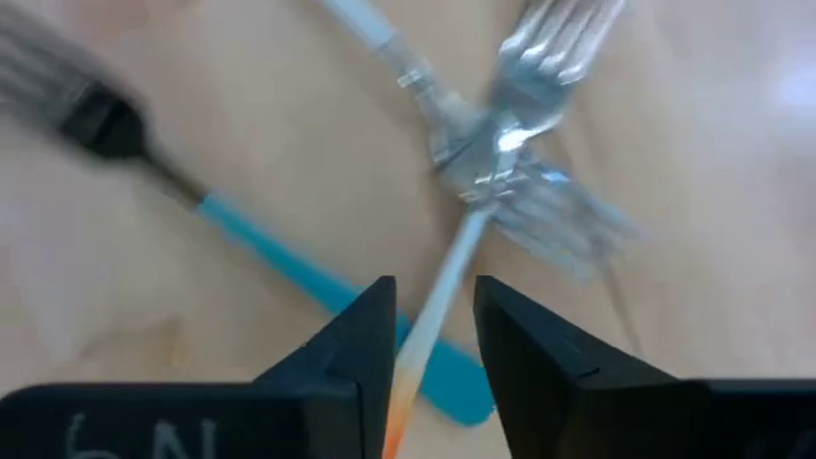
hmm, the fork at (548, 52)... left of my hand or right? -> Right
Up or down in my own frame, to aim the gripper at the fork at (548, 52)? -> Up
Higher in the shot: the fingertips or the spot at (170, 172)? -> The spot at (170, 172)
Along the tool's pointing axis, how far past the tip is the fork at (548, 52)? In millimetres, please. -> Approximately 54 millimetres
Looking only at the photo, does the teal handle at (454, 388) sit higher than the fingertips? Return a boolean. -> False
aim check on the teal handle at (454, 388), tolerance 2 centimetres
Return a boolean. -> False
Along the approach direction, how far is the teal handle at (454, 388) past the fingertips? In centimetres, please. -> Approximately 1 centimetre
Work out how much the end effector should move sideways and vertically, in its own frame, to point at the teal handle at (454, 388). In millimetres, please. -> 5 millimetres right and 39 millimetres down
